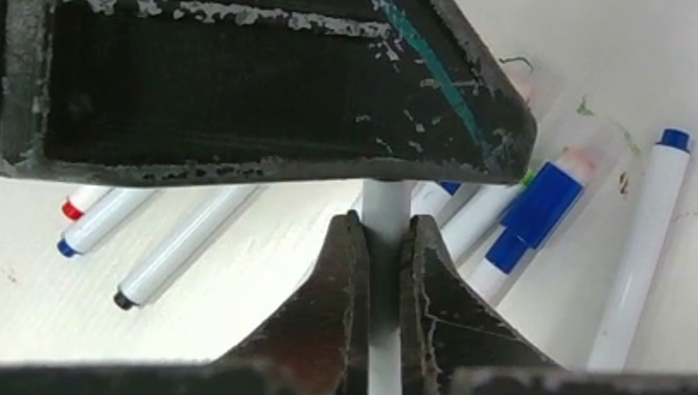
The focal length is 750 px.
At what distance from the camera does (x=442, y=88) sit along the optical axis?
11.7 cm

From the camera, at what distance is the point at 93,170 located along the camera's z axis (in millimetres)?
97

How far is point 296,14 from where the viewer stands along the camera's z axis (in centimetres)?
10.5

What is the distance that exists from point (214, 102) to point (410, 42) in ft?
0.102

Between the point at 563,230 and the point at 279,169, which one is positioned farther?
the point at 563,230

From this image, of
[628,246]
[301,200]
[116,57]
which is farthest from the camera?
[301,200]

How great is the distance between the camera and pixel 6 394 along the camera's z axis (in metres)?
0.036

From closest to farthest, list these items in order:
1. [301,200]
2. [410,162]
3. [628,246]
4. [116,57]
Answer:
[116,57], [410,162], [628,246], [301,200]

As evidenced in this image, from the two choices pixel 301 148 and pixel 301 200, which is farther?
pixel 301 200

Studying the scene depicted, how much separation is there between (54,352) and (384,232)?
178mm

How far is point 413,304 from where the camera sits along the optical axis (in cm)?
9.7

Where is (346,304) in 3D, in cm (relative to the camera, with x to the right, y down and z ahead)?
(0.0, 1.4, 9.7)

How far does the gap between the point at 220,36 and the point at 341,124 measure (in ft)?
0.074

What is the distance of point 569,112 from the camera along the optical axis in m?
0.218

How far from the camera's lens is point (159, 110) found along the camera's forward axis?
10.1cm

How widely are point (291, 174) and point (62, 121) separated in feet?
0.106

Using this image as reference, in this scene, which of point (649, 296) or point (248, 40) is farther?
point (649, 296)

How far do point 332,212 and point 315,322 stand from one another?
14.7 centimetres

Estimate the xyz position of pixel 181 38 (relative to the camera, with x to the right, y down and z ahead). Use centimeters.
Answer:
(-2.2, -2.1, 9.9)

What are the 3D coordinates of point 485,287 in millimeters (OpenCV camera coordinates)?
(40, 26, 214)

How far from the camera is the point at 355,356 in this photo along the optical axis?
8.2cm

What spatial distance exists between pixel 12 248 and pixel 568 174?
7.76 inches

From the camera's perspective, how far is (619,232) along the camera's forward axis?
0.688ft
